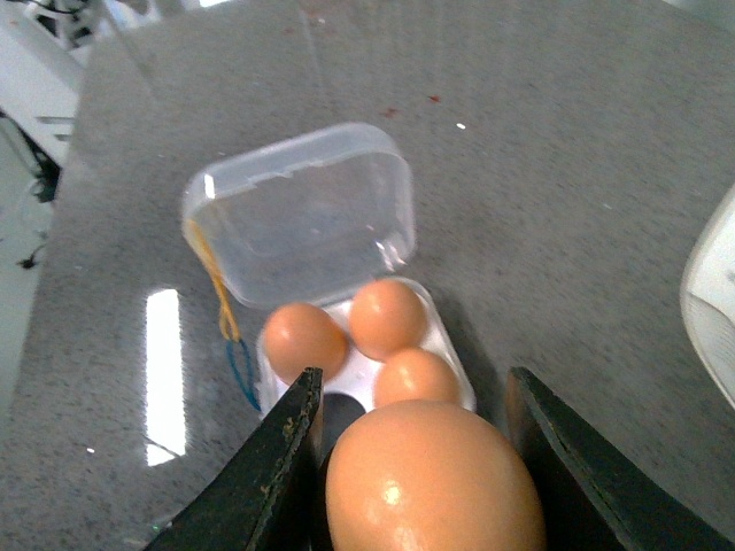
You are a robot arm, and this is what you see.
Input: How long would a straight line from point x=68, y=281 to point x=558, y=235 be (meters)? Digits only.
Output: 0.378
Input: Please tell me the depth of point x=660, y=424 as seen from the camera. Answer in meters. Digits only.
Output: 0.228
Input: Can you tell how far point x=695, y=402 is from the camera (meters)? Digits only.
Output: 0.231
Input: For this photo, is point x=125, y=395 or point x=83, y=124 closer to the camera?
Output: point x=125, y=395
